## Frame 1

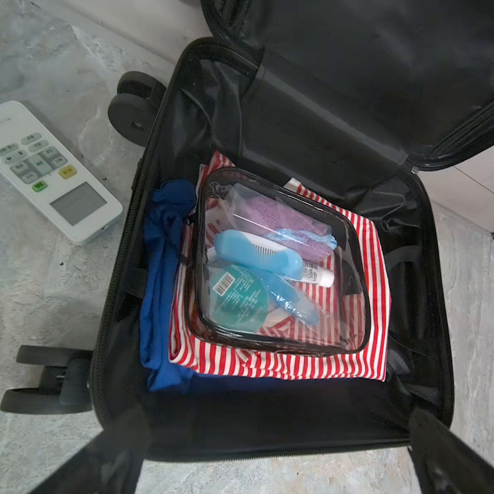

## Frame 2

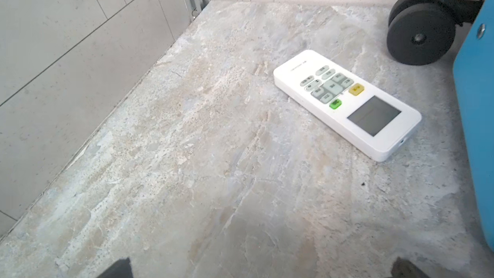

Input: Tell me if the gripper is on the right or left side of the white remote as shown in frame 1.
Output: right
